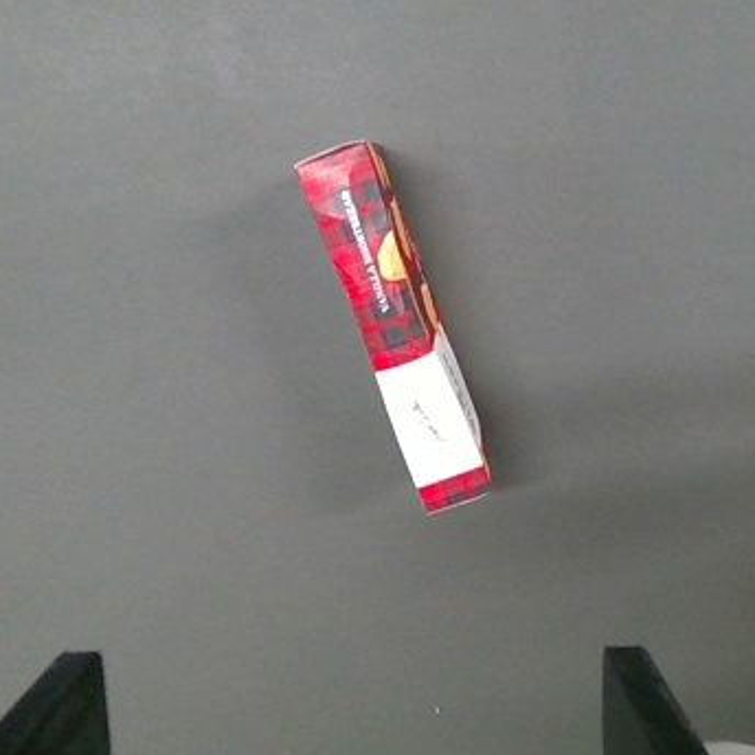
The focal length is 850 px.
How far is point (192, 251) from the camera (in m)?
0.568
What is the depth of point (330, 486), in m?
0.605
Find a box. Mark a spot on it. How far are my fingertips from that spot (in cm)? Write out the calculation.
Where the fingertips would meet: at (347, 653), depth ≈ 16.3 cm
Box: at (347, 187), depth ≈ 45.8 cm
Ahead = object depth - fingertip depth = 45.8 - 16.3 = 29.5 cm
Right of the fingertips ≈ -2.1 cm
Down from the fingertips ≈ -15.6 cm
Straight-line distance = √(ahead² + right² + down²) = √(29.5² + (-2.1)² + (-15.6)²) = 33.4 cm
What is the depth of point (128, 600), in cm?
62.7
